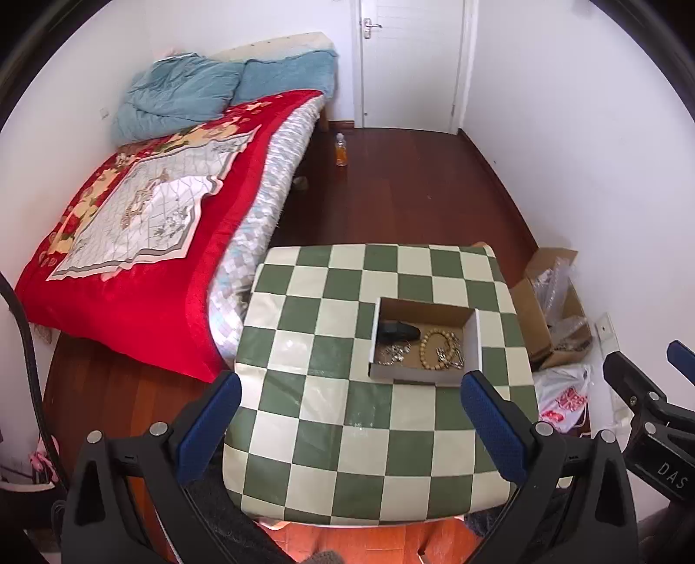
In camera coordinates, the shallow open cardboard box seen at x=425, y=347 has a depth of 0.481 m.
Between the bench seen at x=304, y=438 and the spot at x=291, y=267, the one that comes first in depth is the bench seen at x=304, y=438.
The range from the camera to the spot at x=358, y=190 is 1.511 m.
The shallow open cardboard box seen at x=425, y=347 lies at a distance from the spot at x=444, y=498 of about 0.285 m.
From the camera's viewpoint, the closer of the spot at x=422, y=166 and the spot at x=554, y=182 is the spot at x=554, y=182.
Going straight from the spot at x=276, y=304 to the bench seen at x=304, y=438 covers 0.277 m.
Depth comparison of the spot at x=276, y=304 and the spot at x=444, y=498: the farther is the spot at x=276, y=304.
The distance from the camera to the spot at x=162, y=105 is 1.130 m.
